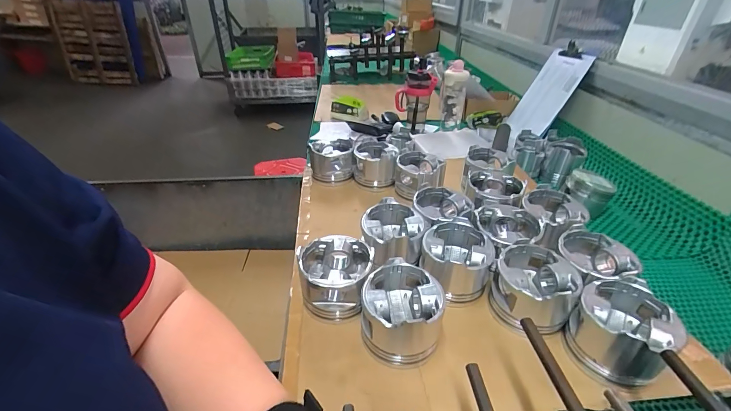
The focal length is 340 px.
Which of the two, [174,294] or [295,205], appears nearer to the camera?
[174,294]

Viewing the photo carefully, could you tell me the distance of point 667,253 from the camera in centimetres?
74.8

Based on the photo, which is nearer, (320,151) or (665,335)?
(665,335)

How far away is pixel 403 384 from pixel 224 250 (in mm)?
1192

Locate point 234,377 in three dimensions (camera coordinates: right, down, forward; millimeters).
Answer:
(-98, 128, 253)

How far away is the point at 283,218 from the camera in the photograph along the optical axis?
54.46 inches

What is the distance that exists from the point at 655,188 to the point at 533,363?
0.751 meters

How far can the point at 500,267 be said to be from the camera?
467 millimetres

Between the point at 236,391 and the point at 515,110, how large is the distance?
1419 millimetres

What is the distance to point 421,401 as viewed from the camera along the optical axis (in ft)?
1.264

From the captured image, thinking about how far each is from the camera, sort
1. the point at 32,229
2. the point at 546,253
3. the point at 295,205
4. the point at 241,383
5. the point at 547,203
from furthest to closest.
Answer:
the point at 295,205, the point at 547,203, the point at 546,253, the point at 241,383, the point at 32,229

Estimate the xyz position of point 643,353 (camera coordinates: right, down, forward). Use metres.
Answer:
(0.297, 0.158, 0.363)

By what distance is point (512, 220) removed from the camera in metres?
0.579

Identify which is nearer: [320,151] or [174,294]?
[174,294]

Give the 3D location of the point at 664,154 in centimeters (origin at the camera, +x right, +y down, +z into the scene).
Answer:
(94.0, -15.9, 106.9)

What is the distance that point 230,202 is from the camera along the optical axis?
53.27 inches

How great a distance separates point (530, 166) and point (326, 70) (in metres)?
1.740

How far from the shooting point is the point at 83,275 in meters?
0.181

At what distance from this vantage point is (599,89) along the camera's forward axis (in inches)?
41.93

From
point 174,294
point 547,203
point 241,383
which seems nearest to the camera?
point 241,383

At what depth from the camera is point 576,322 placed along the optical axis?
0.437m

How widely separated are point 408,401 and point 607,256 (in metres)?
0.366

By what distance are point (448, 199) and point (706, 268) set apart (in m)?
0.597
